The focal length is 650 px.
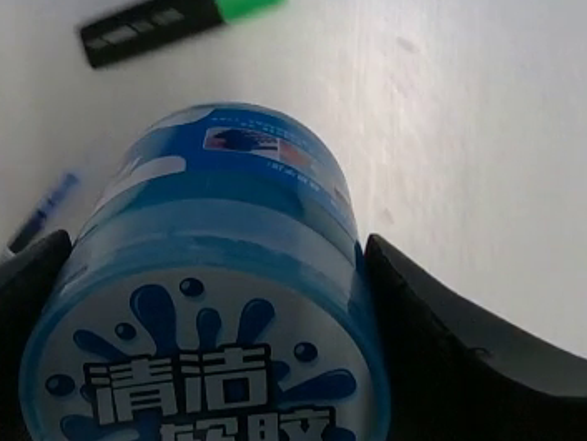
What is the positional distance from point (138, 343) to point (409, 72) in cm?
26.4

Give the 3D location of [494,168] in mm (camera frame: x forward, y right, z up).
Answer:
(345, 104, 27)

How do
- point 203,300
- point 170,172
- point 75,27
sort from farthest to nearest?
point 75,27 > point 170,172 > point 203,300

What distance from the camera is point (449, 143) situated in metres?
0.342

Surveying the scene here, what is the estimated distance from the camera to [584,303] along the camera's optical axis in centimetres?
36.2

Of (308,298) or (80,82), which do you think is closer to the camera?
(308,298)

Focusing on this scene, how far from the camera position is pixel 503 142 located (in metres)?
0.343

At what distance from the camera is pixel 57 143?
335 millimetres

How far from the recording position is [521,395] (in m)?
0.066

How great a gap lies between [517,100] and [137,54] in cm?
19.6

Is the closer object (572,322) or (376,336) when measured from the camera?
(376,336)

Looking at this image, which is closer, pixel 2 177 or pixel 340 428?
pixel 340 428

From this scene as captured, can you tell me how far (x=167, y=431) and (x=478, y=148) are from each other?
0.270 m

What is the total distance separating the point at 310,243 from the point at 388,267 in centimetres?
2.2

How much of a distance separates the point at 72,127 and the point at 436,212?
19.7cm

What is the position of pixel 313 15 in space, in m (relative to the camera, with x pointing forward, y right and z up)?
(0.326, 0.010, 0.104)

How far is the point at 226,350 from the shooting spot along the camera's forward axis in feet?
0.341

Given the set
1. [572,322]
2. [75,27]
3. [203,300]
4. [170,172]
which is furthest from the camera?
[572,322]

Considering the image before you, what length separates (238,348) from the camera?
104mm

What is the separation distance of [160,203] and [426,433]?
0.055 m

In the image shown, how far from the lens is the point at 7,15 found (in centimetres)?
32.0

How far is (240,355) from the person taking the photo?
0.104 meters

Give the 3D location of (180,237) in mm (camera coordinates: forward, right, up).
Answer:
(100, -18, -3)
